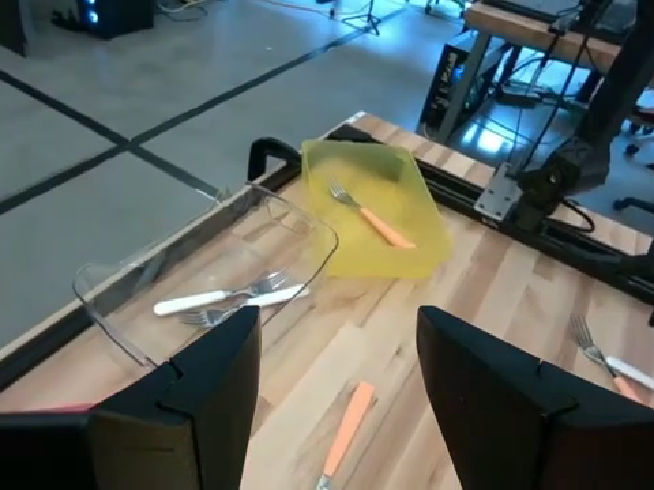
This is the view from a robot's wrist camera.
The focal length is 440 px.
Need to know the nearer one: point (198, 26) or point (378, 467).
Of the two, point (198, 26) and point (378, 467), the one nearest the camera is point (378, 467).
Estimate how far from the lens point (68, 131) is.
Point (68, 131) is at a depth of 2.16 m.
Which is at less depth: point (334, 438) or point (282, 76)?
Checking point (334, 438) against point (282, 76), the one with less depth is point (334, 438).
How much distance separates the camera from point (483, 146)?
In this image, the depth of point (483, 146) is roughly 2.57 m.
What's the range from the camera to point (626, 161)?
Point (626, 161) sits 2.89 m from the camera.
